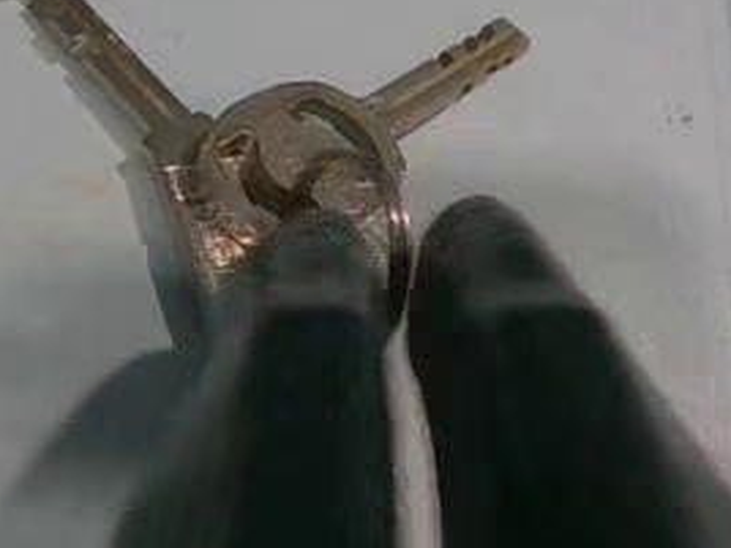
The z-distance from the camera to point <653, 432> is 7.3 centimetres.
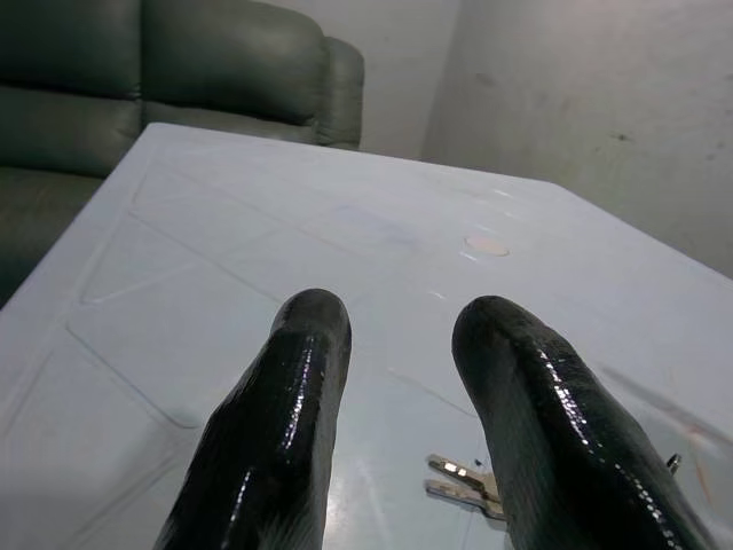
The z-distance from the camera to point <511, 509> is 7.5 centimetres.
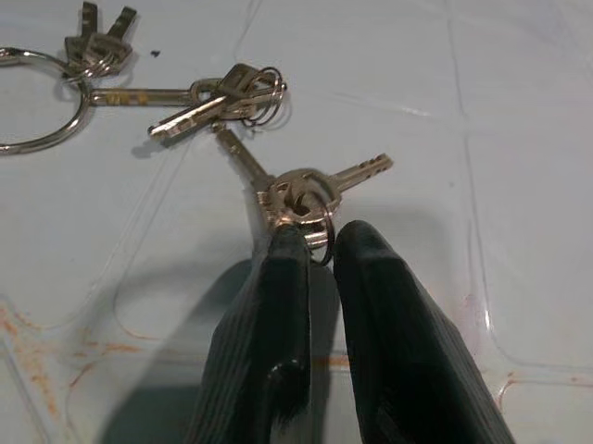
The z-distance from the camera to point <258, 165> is 12.6 centimetres.
